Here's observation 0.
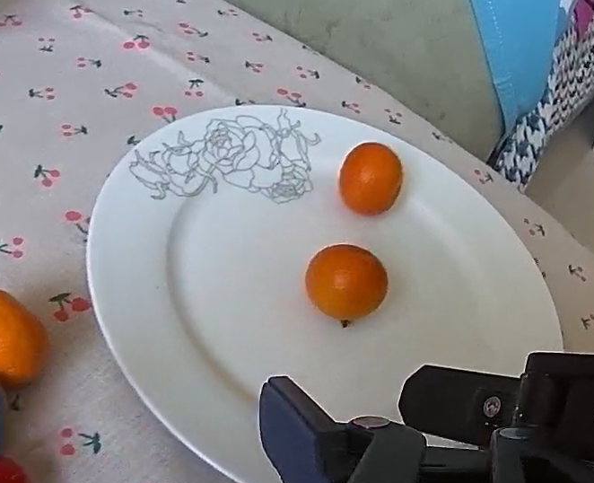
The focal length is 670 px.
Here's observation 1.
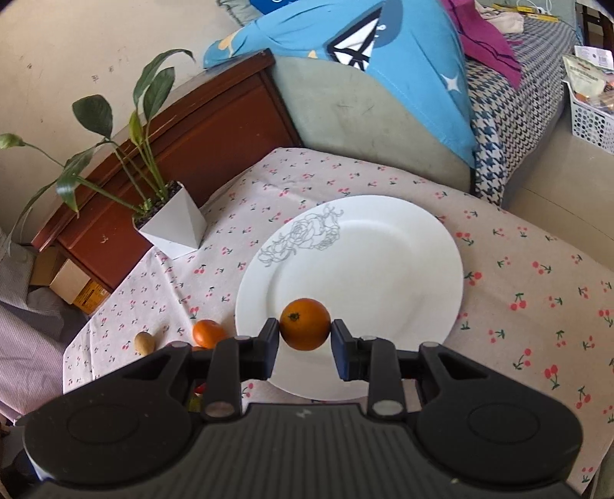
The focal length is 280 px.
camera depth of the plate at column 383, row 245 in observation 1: 26 centimeters
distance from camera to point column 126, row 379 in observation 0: 22 centimeters
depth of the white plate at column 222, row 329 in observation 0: 24 centimeters
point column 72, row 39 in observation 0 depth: 35 centimeters
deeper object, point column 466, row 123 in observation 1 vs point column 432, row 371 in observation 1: Point column 466, row 123 in observation 1
